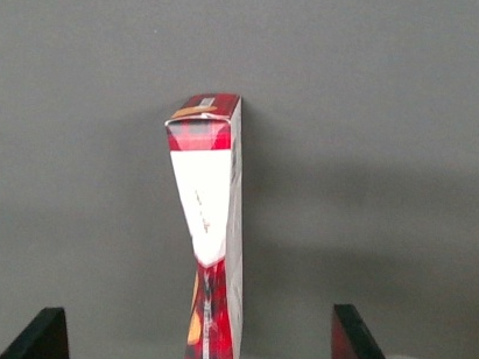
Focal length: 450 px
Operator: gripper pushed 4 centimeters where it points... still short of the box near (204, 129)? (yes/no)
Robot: yes
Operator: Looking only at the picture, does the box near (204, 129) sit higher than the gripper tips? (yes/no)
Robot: yes
